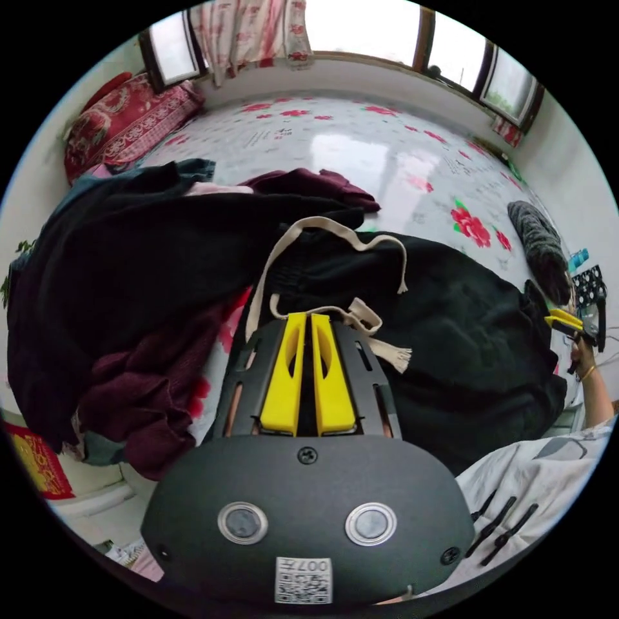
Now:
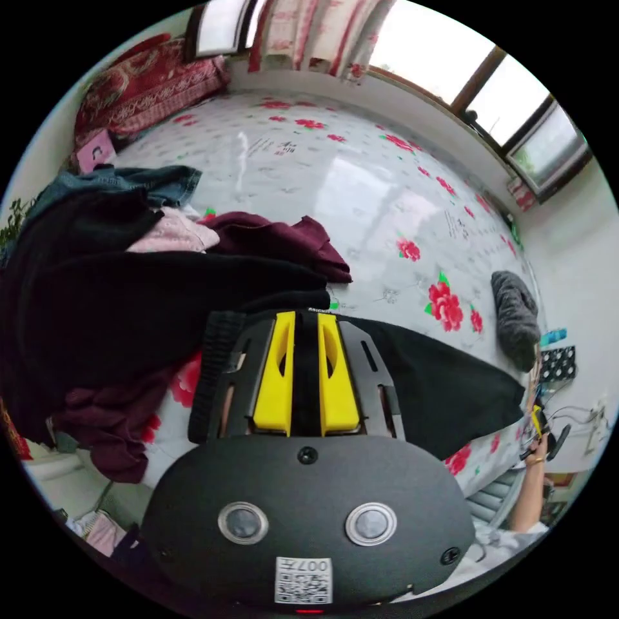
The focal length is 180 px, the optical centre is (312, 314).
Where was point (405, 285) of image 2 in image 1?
[428, 210]
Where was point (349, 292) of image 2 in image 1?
[380, 218]
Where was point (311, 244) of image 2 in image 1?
[336, 183]
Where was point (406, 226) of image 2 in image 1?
[412, 168]
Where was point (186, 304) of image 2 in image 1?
[233, 240]
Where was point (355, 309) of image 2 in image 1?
[391, 231]
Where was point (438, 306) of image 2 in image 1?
[464, 226]
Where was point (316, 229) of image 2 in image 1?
[335, 176]
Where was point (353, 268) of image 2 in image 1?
[376, 198]
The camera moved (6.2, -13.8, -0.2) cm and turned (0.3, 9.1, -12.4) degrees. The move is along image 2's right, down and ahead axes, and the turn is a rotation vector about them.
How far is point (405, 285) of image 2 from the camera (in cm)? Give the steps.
Match in image 1: (428, 210)
Lens distortion: too large to triangulate
Estimated depth ~ 44.3 cm
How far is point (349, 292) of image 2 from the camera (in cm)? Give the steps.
Match in image 1: (380, 218)
Lens distortion: too large to triangulate
Estimated depth ~ 40.1 cm
